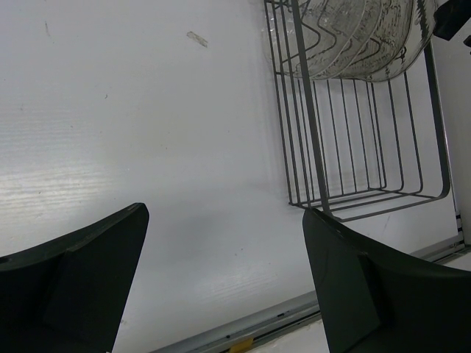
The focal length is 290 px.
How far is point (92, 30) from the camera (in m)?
0.33
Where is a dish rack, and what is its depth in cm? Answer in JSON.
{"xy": [362, 158], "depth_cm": 50.7}
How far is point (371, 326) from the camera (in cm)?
7.5
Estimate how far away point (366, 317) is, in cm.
7.7
